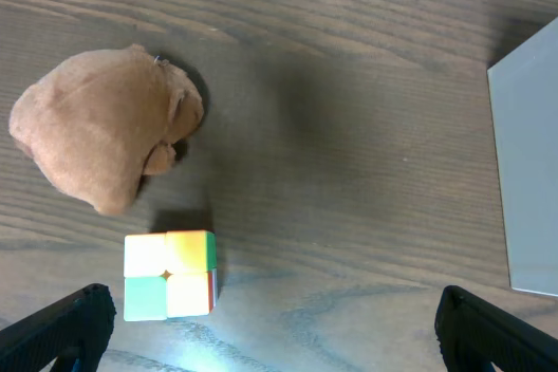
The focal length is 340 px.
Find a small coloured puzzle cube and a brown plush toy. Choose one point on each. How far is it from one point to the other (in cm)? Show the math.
Small coloured puzzle cube: pixel (169, 259), depth: about 20.3 cm
Brown plush toy: pixel (101, 117), depth: about 18.6 cm
Gap across the image: about 8.7 cm
Depth gap = 20.3 - 18.6 = 1.7 cm
Total distance = sqrt(gap across the image^2 + depth gap^2) = sqrt(8.7^2 + 1.7^2) = 8.9 cm
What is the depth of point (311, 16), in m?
0.297
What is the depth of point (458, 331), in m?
0.084
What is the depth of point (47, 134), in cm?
18.5
